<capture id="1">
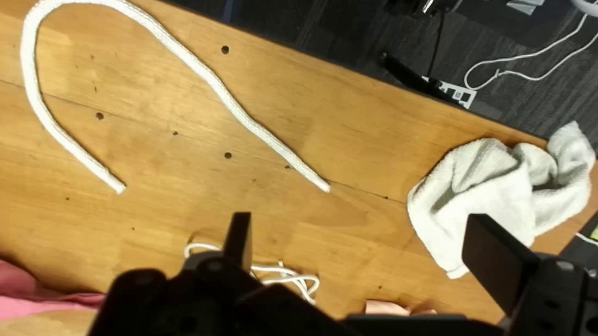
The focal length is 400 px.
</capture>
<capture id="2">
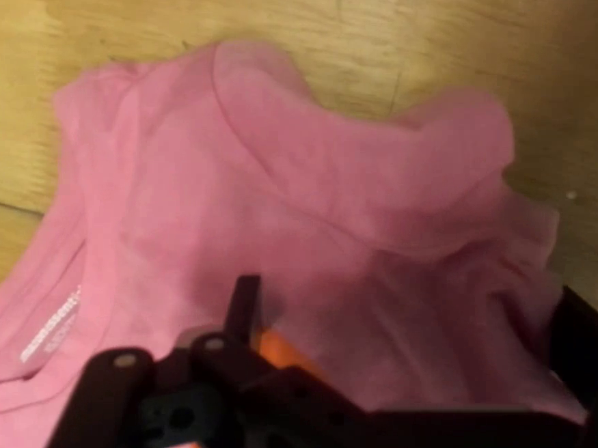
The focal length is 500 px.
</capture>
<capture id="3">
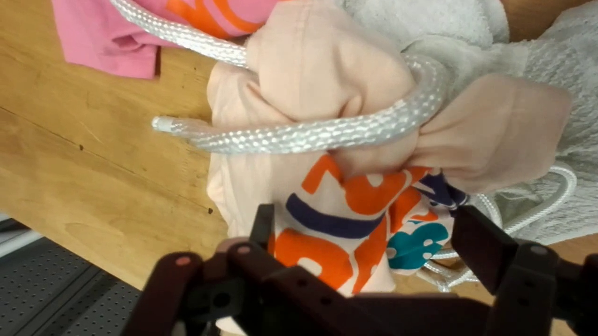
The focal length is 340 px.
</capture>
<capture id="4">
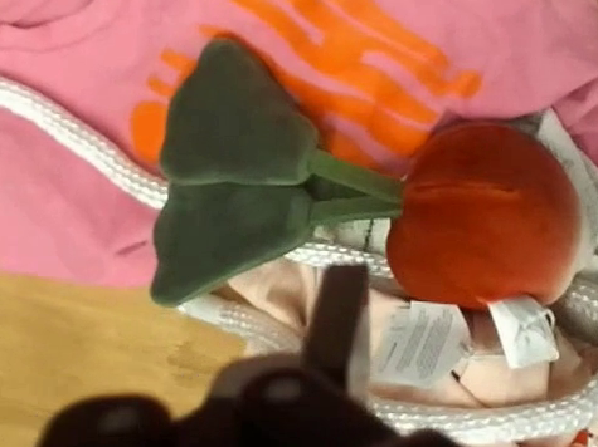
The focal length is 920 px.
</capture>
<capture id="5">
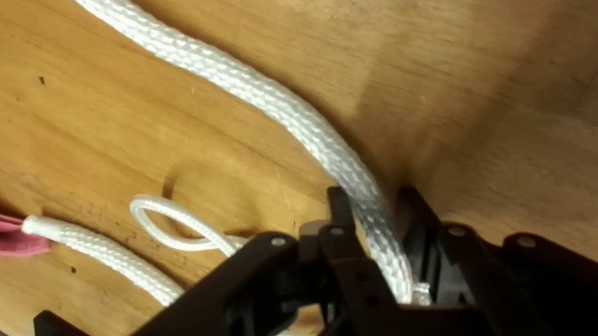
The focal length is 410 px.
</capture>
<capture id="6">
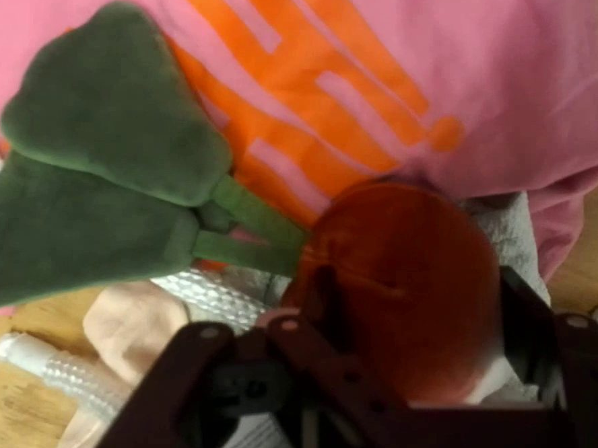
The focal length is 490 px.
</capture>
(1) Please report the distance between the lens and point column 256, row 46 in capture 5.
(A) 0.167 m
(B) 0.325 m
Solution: A
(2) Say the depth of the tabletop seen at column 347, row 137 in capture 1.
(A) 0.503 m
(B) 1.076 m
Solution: A
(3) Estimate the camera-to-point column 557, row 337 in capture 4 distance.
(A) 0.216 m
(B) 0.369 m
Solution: B
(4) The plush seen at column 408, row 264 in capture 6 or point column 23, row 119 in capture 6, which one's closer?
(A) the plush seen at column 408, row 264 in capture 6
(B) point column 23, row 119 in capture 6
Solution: A
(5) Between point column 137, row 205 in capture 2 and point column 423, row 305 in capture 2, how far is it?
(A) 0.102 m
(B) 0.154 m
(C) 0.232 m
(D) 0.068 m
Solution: A
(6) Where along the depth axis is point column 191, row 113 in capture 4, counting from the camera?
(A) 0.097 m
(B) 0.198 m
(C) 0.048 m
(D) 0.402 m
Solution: D
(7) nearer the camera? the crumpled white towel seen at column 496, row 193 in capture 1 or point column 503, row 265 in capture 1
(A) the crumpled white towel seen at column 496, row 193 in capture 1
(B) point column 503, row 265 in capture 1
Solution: B
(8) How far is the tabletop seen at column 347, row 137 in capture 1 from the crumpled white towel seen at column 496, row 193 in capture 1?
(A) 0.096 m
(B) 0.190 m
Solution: B
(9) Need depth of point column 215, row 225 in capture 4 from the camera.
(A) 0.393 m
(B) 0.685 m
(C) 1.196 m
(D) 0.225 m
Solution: A
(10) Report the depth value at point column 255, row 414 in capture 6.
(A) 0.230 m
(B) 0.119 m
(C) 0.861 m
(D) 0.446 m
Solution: B
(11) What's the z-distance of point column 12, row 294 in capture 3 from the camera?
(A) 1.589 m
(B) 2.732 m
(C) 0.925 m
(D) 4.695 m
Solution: C
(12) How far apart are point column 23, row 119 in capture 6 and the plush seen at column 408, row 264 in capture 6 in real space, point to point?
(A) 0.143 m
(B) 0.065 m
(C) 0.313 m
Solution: A
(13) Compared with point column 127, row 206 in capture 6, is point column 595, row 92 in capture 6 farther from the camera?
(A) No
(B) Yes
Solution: A
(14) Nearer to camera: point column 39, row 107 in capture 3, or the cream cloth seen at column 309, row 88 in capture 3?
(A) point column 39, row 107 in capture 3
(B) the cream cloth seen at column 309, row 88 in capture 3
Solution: B
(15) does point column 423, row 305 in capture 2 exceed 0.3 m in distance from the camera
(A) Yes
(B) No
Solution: B
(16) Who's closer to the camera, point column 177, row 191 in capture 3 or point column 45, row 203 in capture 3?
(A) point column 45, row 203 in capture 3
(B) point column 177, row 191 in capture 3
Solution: B
